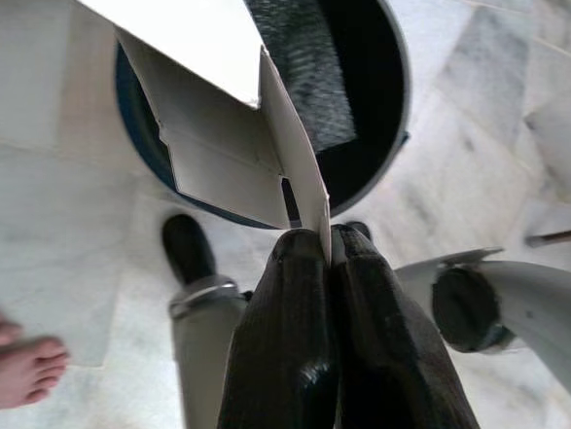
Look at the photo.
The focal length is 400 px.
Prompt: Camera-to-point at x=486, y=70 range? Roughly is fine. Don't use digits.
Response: seventy-eight centimetres

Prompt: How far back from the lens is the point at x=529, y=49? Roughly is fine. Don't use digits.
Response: eighty-one centimetres

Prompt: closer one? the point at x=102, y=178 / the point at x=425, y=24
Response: the point at x=102, y=178

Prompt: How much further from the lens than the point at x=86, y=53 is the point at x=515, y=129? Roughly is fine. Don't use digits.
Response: twenty-two centimetres

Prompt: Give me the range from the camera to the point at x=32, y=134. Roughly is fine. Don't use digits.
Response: fifty-eight centimetres

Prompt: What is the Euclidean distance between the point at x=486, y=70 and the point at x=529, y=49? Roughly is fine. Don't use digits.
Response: twelve centimetres

